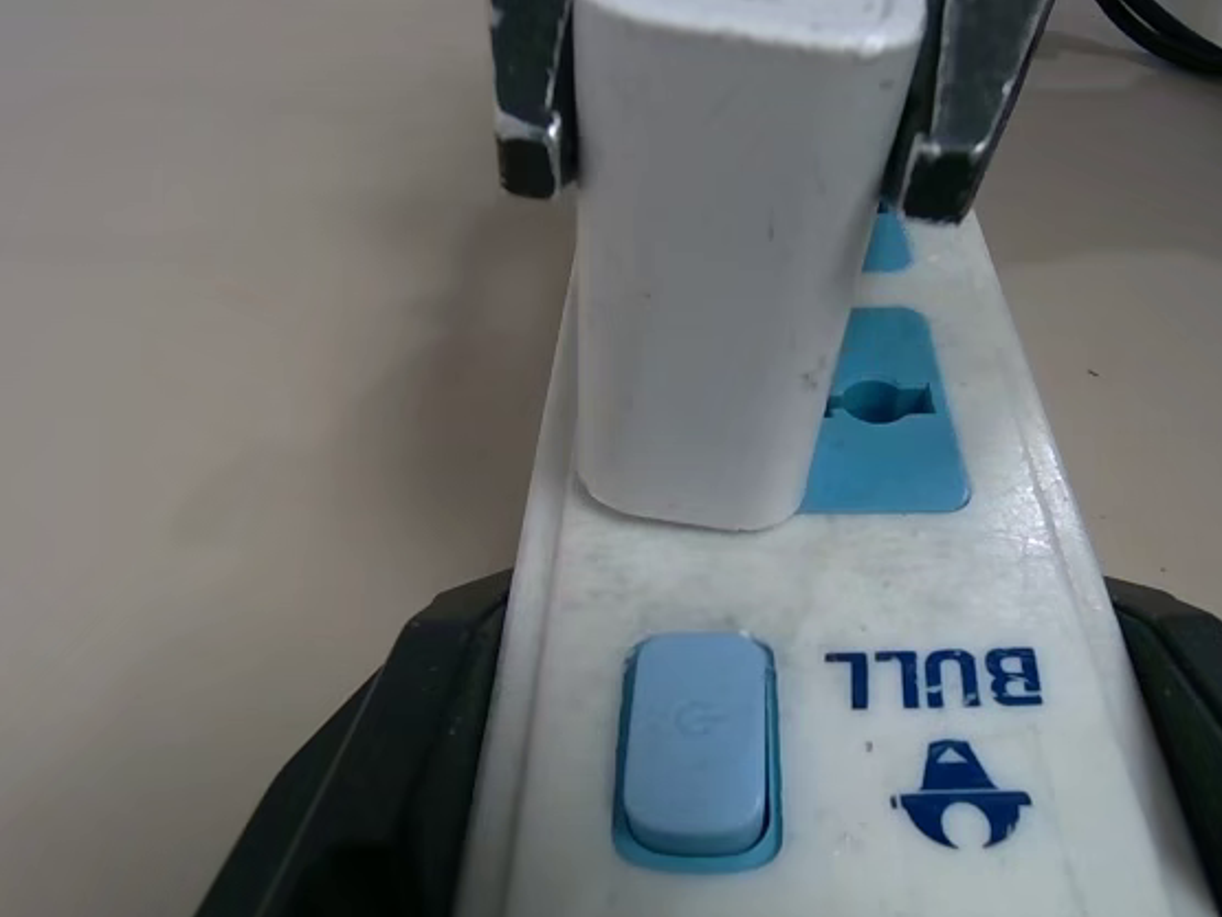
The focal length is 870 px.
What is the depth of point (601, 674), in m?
0.075
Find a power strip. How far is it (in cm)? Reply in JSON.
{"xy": [998, 636], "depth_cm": 7.7}
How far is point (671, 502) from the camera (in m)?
0.083
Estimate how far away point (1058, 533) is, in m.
0.085
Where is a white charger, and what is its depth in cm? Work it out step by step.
Position in the image: (739, 249)
Opposite edges: (576, 263), (860, 263)
Apparent span = 860 - 576 = 284 px
True span ~ 2.3 cm
Depth = focal length * true span / apparent span = 870 * 2.3 / 284 = 7.0 cm
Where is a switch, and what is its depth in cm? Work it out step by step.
Position in the image: (697, 744)
Opposite edges: (695, 634), (695, 871)
Apparent span = 871 - 634 = 237 px
True span ~ 1.9 cm
Depth = focal length * true span / apparent span = 870 * 1.9 / 237 = 7.0 cm
